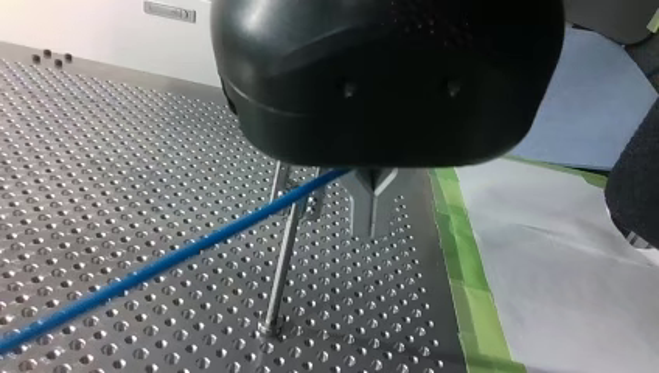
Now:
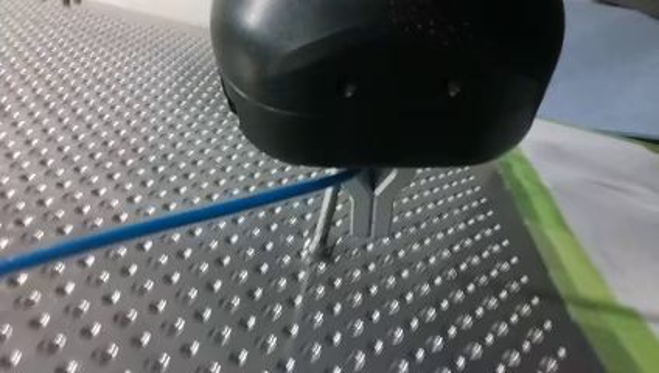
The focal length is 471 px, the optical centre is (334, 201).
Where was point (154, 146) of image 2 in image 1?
[139, 233]
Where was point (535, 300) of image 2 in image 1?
[440, 363]
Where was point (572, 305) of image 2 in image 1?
[471, 365]
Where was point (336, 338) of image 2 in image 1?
out of view
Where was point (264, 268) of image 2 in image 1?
[225, 352]
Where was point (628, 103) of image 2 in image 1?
[575, 133]
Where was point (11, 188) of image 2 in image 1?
[26, 292]
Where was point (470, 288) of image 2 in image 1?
[389, 355]
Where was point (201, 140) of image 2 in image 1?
[178, 222]
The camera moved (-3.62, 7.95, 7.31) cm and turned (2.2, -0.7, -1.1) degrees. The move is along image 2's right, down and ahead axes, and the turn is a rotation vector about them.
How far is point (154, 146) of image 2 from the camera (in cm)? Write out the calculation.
In image 1: (139, 233)
Lens distortion: small
Corrected for the turn = (139, 233) rotated by (-2.2, 0.7, 1.1) degrees = (144, 247)
Parallax in y = 247 - 146 = 101 px
Pixels from centre = 247 - 201 = 46 px
Depth = (focal length * move down - pixels from centre * move ahead) / parallax = (471 * 7.95 - 46 * 7.31) / 101 = (3744.45 - 336.26) / 101 = 3408.19 / 101 = 33.7 cm
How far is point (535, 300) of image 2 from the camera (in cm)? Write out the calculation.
In image 1: (440, 363)
Lens distortion: small
Corrected for the turn = (440, 363) rotated by (-2.2, 0.7, 1.1) degrees = (444, 386)
Parallax in x = 444 - 535 = -91 px
Pixels from centre = 444 - 334 = 110 px
Depth = (focal length * move right - pixels from centre * move ahead) / parallax = (471 * (-3.62) - 110 * 7.31) / (-91) = (-1705.02 - 804.1) / (-91) = -2509.12 / (-91) = 27.6 cm
